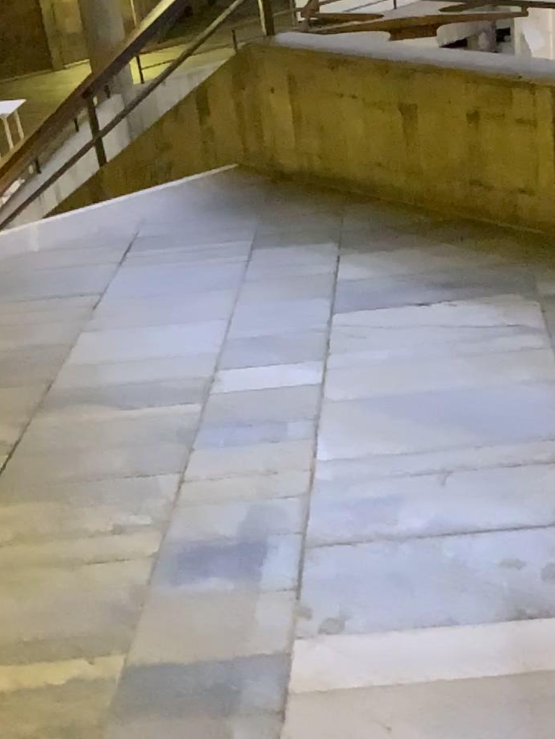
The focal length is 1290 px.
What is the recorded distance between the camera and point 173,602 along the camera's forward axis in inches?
97.8

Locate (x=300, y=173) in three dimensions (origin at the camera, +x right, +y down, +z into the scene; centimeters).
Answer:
(9, -75, 496)

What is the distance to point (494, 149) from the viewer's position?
4176 millimetres

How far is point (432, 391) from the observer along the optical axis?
10.4ft

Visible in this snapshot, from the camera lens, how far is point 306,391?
3.27 meters

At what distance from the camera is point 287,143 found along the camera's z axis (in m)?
4.99

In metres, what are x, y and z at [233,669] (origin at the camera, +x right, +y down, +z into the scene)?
(-0.08, 0.53, 2.27)

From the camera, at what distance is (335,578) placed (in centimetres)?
248

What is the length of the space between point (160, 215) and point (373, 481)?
2.31 m

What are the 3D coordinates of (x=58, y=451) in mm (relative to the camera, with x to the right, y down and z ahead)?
(-529, 199, 3159)

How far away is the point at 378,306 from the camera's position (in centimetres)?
373

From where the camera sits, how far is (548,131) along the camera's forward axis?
13.0 ft

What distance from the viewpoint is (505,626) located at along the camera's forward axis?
227 cm
